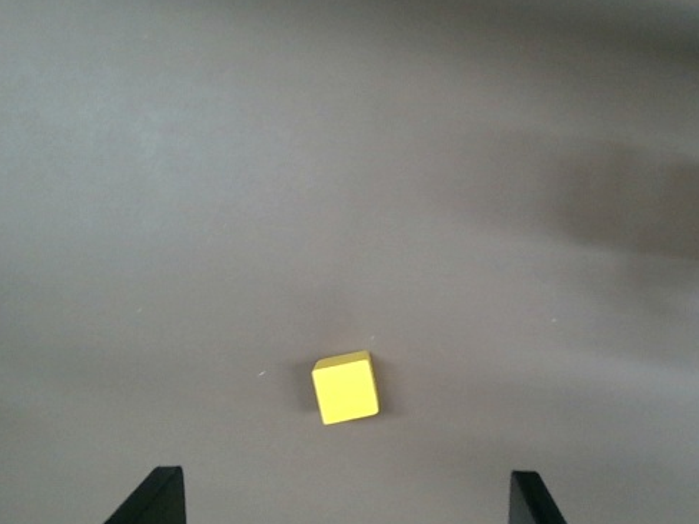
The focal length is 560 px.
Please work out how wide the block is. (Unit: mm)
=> 53 millimeters
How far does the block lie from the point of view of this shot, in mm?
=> 480 millimeters
